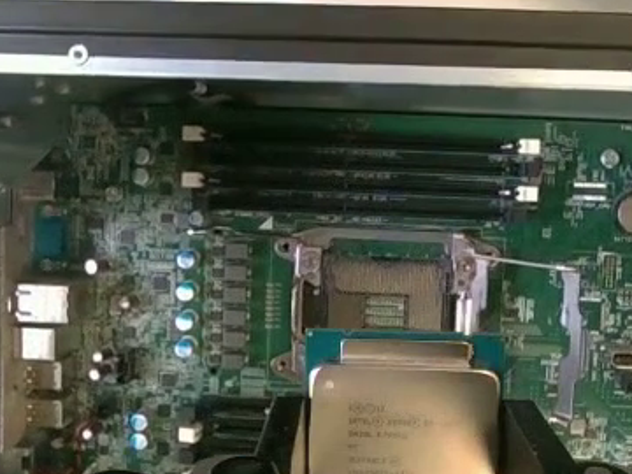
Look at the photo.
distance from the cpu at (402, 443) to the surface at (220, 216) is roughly 7.9 inches
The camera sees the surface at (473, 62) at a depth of 6.5 inches.
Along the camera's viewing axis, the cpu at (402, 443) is 5.6 inches out.
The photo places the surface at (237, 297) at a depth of 12.7 inches.
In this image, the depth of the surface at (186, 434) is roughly 12.4 inches.
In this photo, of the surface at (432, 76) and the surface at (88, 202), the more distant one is the surface at (88, 202).
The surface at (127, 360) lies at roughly 13.1 inches from the camera.
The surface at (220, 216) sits 12.9 inches from the camera.
